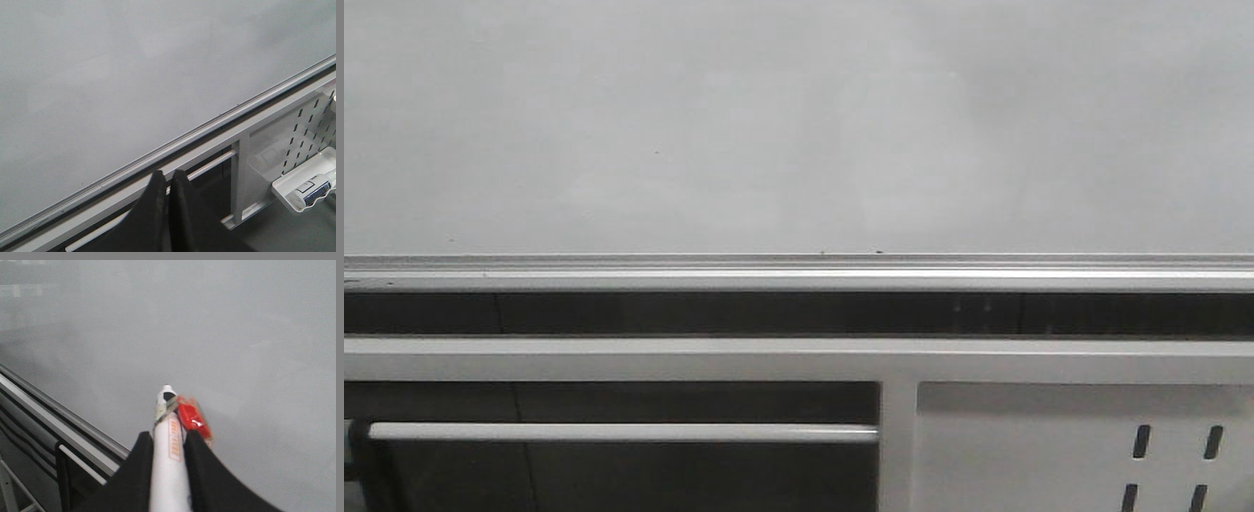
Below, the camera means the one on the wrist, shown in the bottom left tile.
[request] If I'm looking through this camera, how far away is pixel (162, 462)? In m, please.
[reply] about 0.097 metres
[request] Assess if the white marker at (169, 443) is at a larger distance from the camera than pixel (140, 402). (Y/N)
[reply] N
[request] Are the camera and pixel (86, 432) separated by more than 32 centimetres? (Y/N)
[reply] Y
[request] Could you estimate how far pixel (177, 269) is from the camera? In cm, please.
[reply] about 24.5 centimetres
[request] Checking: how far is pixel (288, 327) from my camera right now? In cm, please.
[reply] about 19.9 centimetres
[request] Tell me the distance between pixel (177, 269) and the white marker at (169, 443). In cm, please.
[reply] about 19.0 centimetres
